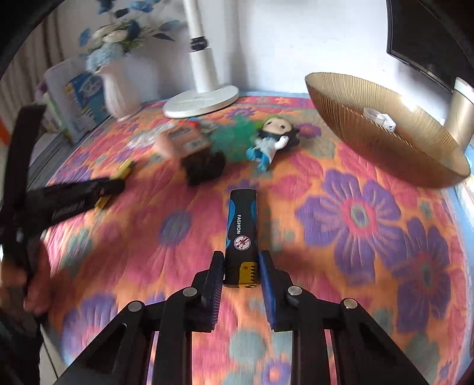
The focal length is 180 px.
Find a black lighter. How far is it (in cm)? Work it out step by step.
Position in the image: (241, 234)
Edges: (226, 237), (257, 238)
Apparent size = sqrt((257 - 226)^2 + (238 - 237)^2) = 31 px
True size ≈ 2.1 cm
Depth = focal length * true size / apparent size = 180 * 2.1 / 31 = 12.2 cm
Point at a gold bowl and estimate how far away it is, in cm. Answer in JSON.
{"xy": [385, 139], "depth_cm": 9.8}
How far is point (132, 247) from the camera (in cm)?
13.9
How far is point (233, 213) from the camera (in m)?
0.134
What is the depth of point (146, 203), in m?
0.169
